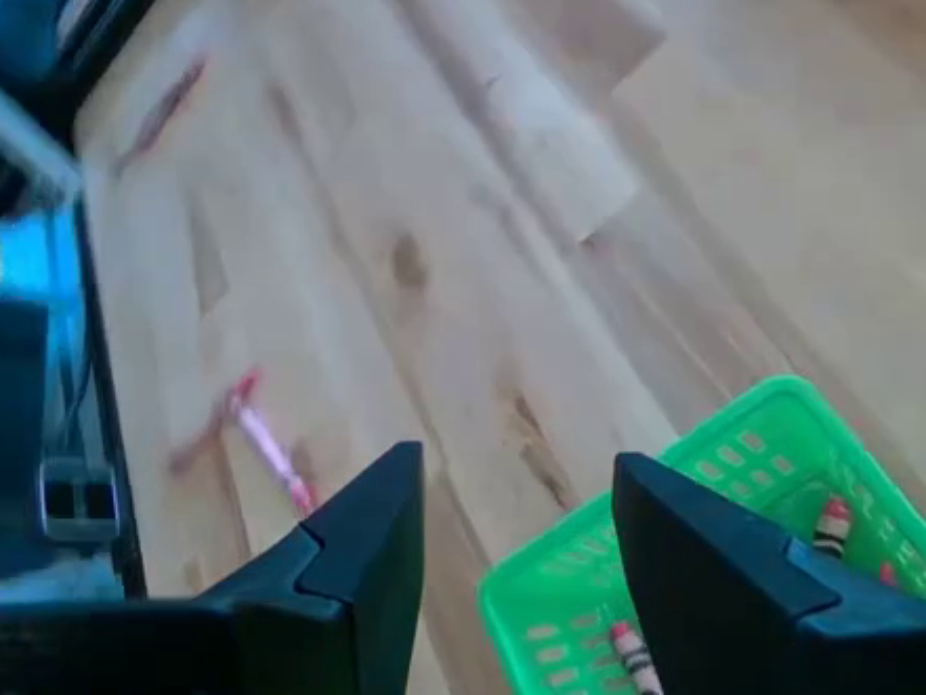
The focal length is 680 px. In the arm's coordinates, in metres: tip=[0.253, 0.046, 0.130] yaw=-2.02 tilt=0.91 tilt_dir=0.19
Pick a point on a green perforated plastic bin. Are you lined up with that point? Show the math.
Green perforated plastic bin: at (775, 452)
Spot straight below the gripper: (777, 535)
Offset right in the picture ≈ 0.010 m
Offset up in the picture ≈ 0.020 m
Picture right, in the arm's axes = (cos(yaw), sin(yaw)) = (cos(-2.02), sin(-2.02)) = (-0.434, -0.901)
Picture up, in the arm's axes = (-sin(yaw), cos(yaw)) = (0.901, -0.434)
Move = offset right * picture right + offset up * picture up = 0.010 * (-0.434, -0.901) + 0.020 * (0.901, -0.434) = (0.014, -0.018) m
New position = tip + move = (0.253, 0.046) + (0.014, -0.018) = (0.267, 0.028) m
Distance to move = sqrt(0.014^2 + (-0.018)^2) = 0.023 m
Lined up (within 0.02 m)? 0.023 >= 0.02, so no
